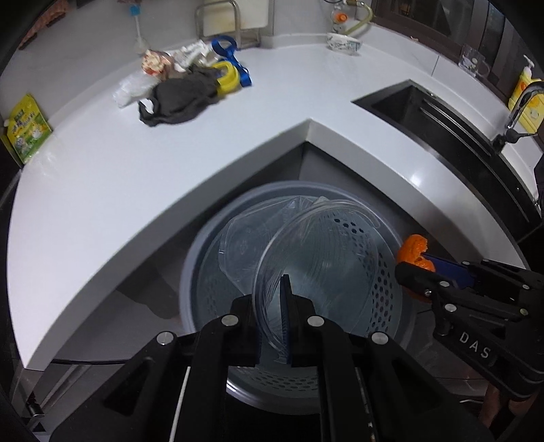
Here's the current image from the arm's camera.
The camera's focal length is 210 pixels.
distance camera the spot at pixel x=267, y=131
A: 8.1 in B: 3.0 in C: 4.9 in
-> A
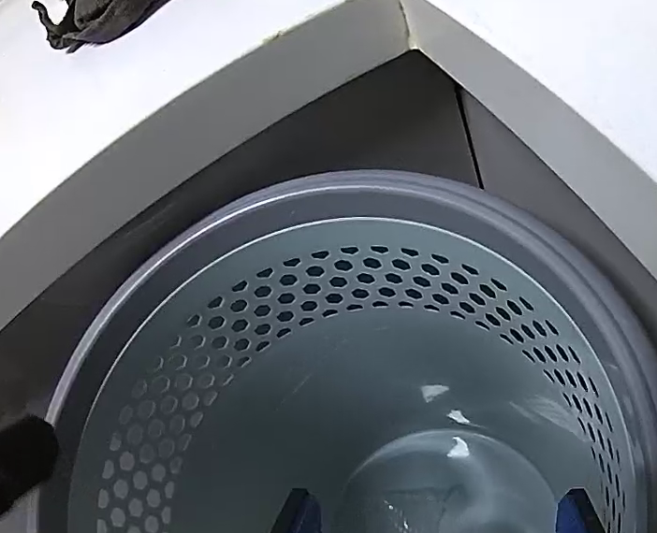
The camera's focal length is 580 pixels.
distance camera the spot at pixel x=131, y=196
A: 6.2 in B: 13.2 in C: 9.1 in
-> C
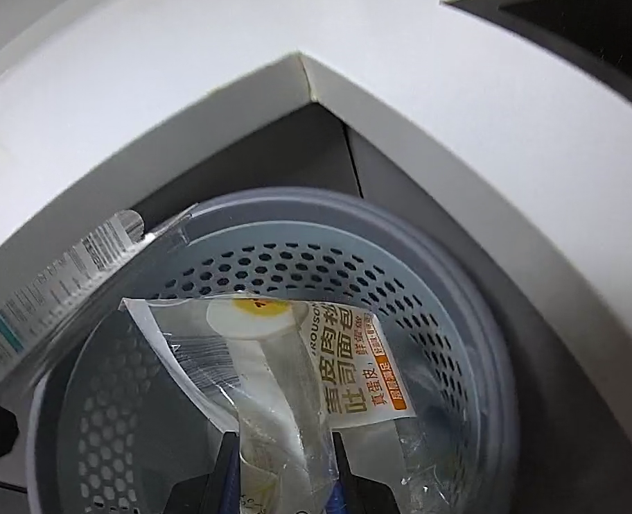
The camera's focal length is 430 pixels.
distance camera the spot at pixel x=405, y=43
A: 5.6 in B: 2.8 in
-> A
